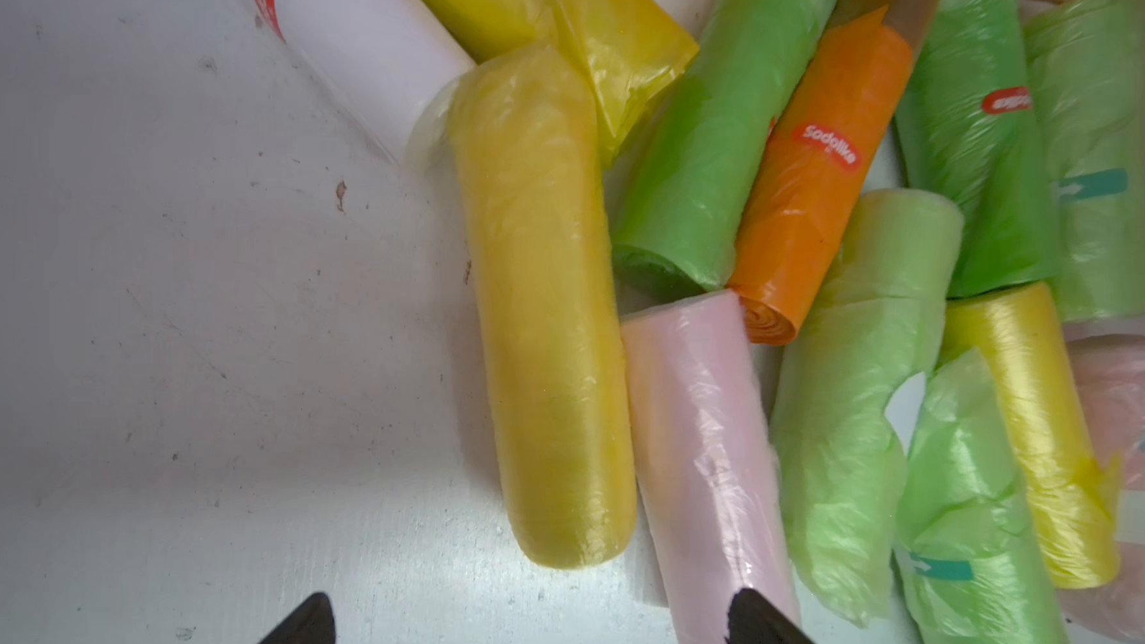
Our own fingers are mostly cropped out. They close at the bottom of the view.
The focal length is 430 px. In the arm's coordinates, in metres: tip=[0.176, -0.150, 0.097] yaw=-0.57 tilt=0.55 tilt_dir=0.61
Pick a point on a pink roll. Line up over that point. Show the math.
Pink roll: at (705, 462)
Spot straight below the gripper: (478, 508)
Offset right in the picture ≈ 0.075 m
Offset up in the picture ≈ 0.022 m
Picture right, in the arm's axes = (cos(yaw), sin(yaw)) = (cos(-0.57), sin(-0.57)) = (0.842, -0.540)
Picture up, in the arm's axes = (-sin(yaw), cos(yaw)) = (0.540, 0.842)
Move = offset right × picture right + offset up × picture up = 0.075 × (0.842, -0.540) + 0.022 × (0.540, 0.842) = (0.075, -0.022) m
Target = tip + move = (0.176, -0.150) + (0.075, -0.022) = (0.251, -0.172) m
Length of the move = √(0.075² + (-0.022)²) = 0.078 m
Lined up already (within 0.02 m)? 0.078 ≥ 0.02, so no
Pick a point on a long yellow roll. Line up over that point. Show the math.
Long yellow roll: at (542, 315)
Spot straight below the gripper: (478, 508)
Offset right in the picture ≈ 0.015 m
Offset up in the picture ≈ 0.070 m
Picture right, in the arm's axes = (cos(yaw), sin(yaw)) = (cos(-0.57), sin(-0.57)) = (0.842, -0.540)
Picture up, in the arm's axes = (-sin(yaw), cos(yaw)) = (0.540, 0.842)
Move = offset right × picture right + offset up × picture up = 0.015 × (0.842, -0.540) + 0.070 × (0.540, 0.842) = (0.050, 0.051) m
Target = tip + move = (0.176, -0.150) + (0.050, 0.051) = (0.226, -0.099) m
Length of the move = √(0.050² + 0.051²) = 0.071 m
Lined up already (within 0.02 m)? 0.071 ≥ 0.02, so no
